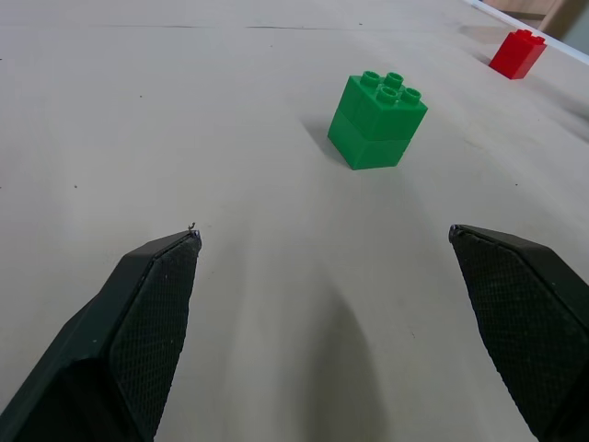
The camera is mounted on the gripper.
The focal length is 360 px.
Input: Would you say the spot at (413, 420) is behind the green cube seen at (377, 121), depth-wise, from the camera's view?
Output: nope
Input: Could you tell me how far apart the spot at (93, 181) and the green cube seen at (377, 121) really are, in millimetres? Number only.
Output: 128
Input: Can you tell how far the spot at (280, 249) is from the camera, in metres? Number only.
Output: 0.143
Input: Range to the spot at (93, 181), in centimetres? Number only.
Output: 14.7
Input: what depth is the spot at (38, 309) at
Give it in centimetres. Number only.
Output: 10.6
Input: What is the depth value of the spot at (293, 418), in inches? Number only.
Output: 4.0
